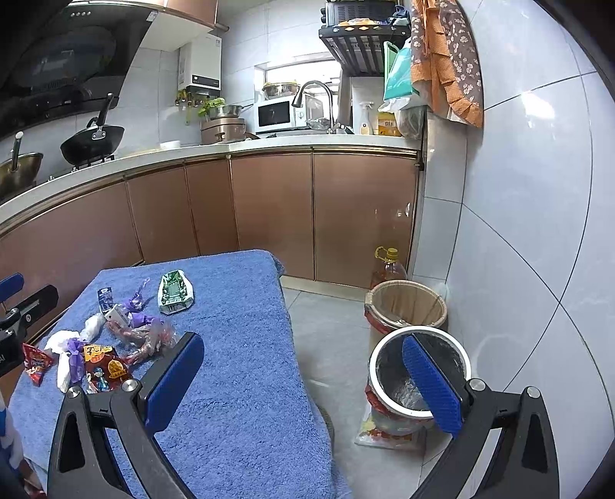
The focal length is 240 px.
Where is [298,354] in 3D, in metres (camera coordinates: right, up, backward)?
(-0.020, -0.350, -0.912)

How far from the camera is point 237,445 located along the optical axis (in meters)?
0.197

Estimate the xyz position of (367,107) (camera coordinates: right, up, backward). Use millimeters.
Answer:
(390, 976, -1163)

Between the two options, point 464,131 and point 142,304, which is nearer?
point 142,304

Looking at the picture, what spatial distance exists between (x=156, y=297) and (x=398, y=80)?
907 millimetres

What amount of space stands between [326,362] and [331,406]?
0.665 ft

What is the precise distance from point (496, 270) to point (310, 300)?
0.941 meters

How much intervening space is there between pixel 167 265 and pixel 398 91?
861 mm

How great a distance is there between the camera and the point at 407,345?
0.102 meters

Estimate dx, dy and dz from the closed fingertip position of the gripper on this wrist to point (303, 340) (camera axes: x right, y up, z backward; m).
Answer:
(-0.004, -0.277, -0.850)

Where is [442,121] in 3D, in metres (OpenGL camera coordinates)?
(0.446, 0.466, -0.553)

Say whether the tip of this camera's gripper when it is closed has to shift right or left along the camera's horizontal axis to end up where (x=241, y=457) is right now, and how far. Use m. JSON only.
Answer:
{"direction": "left", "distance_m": 0.067}

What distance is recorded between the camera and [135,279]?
526 mm

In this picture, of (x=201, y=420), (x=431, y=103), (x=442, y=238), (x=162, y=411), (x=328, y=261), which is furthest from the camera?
(x=328, y=261)

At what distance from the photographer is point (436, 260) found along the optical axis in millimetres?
780

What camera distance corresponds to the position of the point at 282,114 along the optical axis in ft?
4.493

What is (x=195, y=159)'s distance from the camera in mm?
882

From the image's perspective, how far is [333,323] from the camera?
1.070 meters

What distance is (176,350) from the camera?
0.086 meters

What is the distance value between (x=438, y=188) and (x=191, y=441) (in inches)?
34.49

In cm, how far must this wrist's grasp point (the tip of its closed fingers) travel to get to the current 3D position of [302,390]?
18.4

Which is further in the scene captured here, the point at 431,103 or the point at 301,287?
the point at 301,287

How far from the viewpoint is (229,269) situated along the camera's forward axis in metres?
0.558

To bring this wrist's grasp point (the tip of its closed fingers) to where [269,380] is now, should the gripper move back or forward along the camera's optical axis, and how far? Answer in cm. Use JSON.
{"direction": "forward", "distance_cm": 15.3}

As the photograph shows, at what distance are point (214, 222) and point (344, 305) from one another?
77.5cm

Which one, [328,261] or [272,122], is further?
[272,122]

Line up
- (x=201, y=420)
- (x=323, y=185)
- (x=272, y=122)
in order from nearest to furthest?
(x=201, y=420)
(x=323, y=185)
(x=272, y=122)
